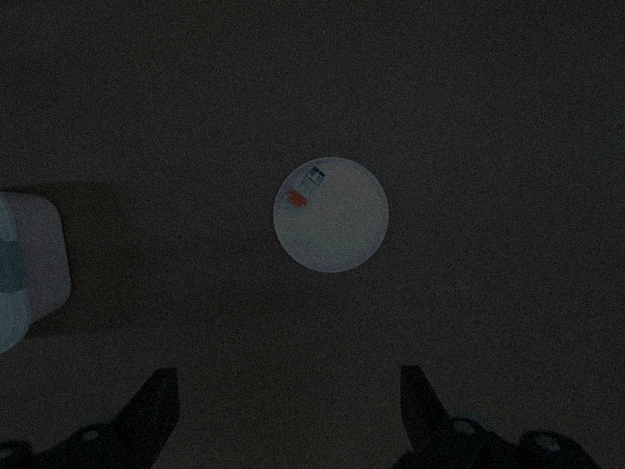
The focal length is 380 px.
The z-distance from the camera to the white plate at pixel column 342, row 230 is 62.1 cm.
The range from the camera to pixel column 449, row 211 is 61.6 cm.
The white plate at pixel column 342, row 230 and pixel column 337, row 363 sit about 23.1 cm from each other.
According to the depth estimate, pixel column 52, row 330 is 65.0 cm from the camera.
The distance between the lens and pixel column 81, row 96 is 60.5 cm.
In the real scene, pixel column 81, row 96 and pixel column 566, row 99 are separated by 77.5 cm, point to point.
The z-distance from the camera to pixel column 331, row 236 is 62.3 cm.
